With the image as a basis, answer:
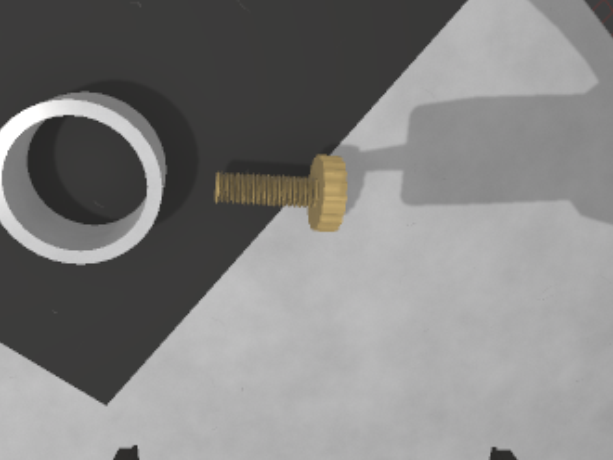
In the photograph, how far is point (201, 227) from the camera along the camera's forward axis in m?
0.367

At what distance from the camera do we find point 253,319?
39.6 centimetres

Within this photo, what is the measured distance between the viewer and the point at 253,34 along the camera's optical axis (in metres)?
0.335

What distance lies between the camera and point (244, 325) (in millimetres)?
396

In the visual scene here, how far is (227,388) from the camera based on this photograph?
0.410 meters

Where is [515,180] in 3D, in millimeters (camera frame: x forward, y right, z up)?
(401, 146, 35)

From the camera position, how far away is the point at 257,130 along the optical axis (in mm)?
354

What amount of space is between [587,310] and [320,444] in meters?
0.236

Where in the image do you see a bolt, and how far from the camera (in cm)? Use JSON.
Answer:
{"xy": [294, 191], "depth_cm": 33.9}

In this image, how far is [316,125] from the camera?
36.0 centimetres

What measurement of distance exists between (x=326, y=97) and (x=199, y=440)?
0.889 ft

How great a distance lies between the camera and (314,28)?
13.43 inches

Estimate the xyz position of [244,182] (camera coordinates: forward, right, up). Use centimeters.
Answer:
(33.3, -3.8, 2.9)
